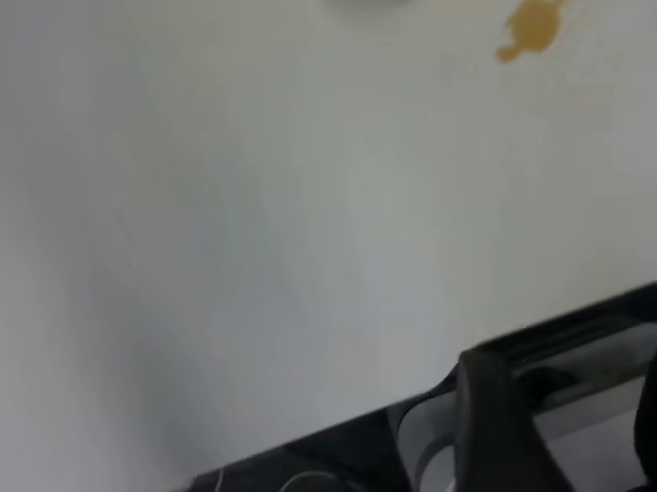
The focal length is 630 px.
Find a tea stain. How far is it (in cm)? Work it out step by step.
Location: (535, 21)
Endpoints: (506, 23), (555, 38)
Size in the image = √((555 - 506)² + (38 - 23)²) = 51 px
Physical size ≈ 4.3 cm
Depth = focal length × physical size / size in the image = 630 × 4.3 / 51 = 53.1 cm
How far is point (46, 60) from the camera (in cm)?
49.3
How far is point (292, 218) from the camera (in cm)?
51.5
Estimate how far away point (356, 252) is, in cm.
52.0
